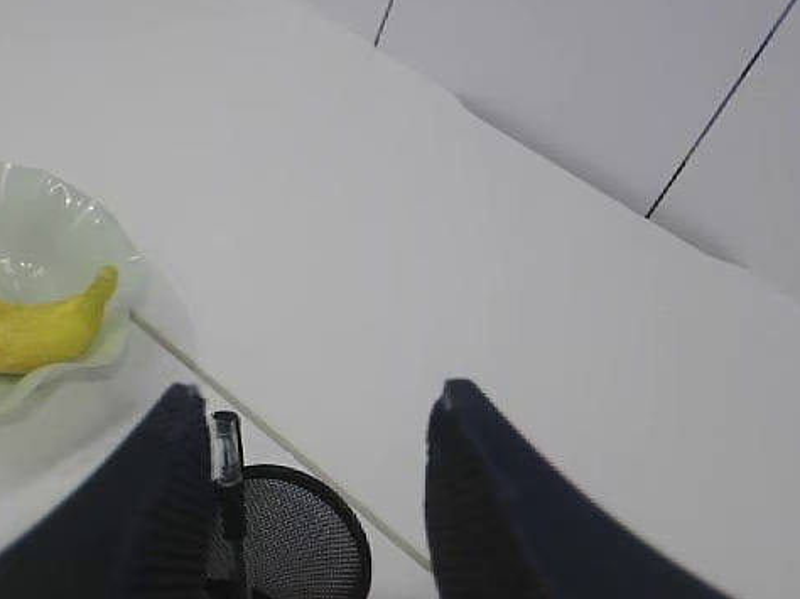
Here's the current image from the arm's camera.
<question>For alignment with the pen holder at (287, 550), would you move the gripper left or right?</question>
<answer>left</answer>
